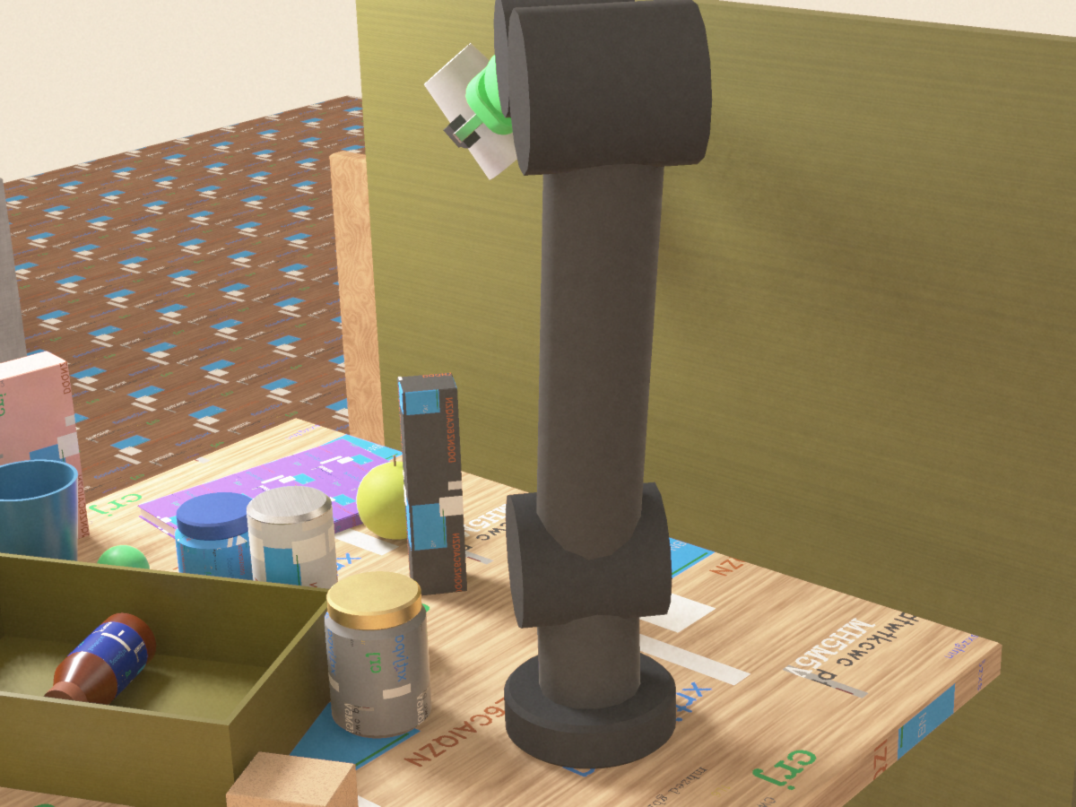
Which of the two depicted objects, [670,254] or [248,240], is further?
[248,240]

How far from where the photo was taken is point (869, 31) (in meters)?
1.54

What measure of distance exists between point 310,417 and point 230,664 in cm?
299.5

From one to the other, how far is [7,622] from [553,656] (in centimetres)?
48.0

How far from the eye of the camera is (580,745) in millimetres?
1316

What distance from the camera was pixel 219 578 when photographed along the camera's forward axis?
1.45 m

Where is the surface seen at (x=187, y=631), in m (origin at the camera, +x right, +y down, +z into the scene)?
(-0.273, 0.178, 1.478)

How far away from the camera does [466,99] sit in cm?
164.6

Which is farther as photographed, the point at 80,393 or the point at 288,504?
the point at 80,393

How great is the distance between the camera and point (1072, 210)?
4.839 ft

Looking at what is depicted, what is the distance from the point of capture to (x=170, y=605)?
1474 millimetres

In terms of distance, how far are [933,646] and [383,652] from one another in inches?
17.23

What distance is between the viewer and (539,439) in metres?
1.25

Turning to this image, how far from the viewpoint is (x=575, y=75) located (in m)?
1.04

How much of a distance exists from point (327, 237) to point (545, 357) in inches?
186.02

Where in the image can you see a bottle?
(105,661)

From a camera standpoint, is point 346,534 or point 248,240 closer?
point 346,534

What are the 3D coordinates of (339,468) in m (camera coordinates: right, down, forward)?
(-0.189, 0.062, 1.807)

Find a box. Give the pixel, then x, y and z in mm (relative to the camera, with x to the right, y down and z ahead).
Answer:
[433,482], at (-85, 65, 1545)
